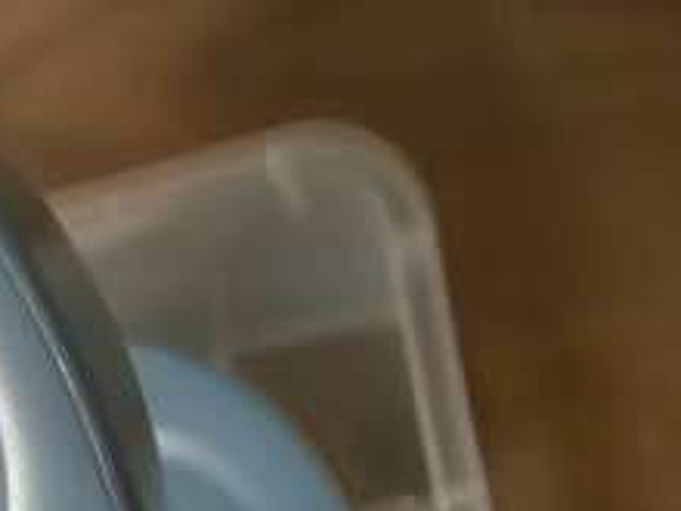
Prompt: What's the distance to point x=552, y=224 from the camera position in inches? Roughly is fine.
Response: about 14 inches

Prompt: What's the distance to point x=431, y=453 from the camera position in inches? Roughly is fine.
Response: about 14 inches

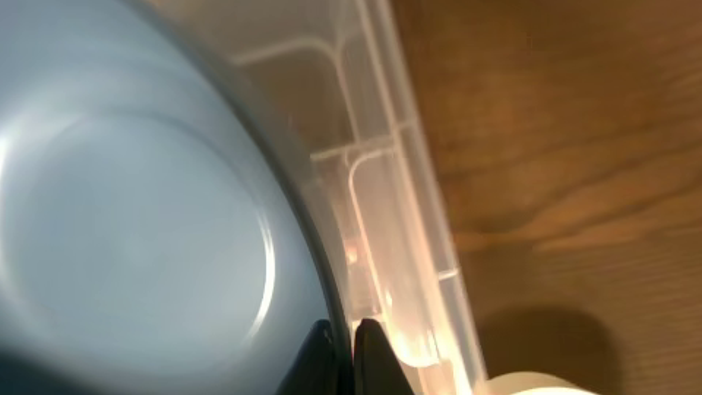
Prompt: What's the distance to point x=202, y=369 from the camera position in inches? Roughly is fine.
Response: about 6 inches

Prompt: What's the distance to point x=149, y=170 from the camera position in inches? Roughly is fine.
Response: about 5 inches

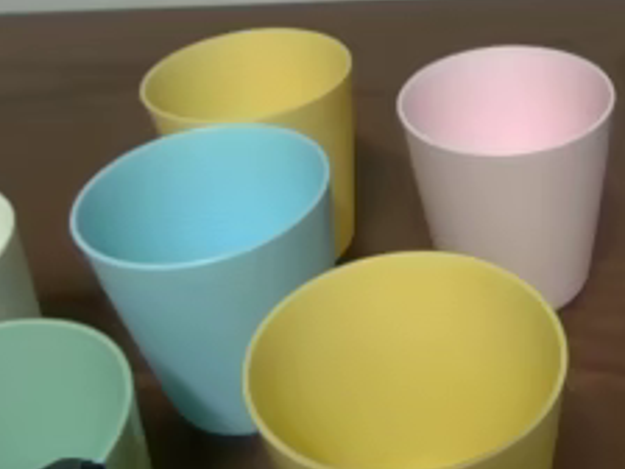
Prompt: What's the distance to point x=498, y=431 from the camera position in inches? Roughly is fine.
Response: about 10 inches

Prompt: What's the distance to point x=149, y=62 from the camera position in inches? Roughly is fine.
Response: about 22 inches

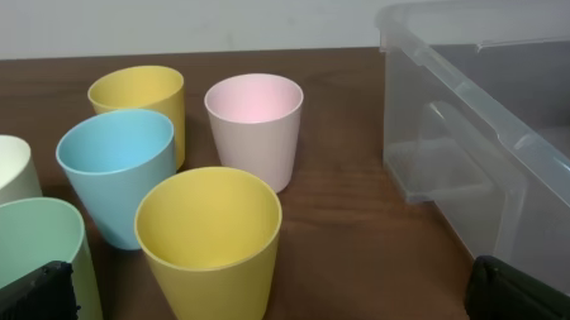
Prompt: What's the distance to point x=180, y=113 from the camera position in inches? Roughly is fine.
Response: about 14 inches

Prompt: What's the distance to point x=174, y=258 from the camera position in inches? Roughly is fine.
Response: about 10 inches

